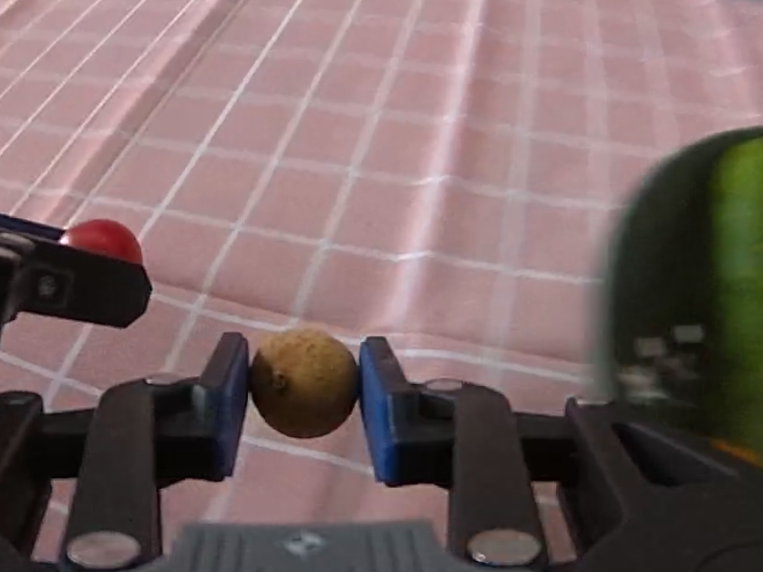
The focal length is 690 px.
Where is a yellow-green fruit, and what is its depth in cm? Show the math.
Location: (304, 372)
Edges: (304, 327), (304, 438)
Size in the image = 438 - 327 = 111 px
Physical size ≈ 2.3 cm
Depth = focal length * physical size / size in the image = 690 * 2.3 / 111 = 14.3 cm
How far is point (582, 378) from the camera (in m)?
0.22
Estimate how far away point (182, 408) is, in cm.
10.1
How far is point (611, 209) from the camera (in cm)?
28.0
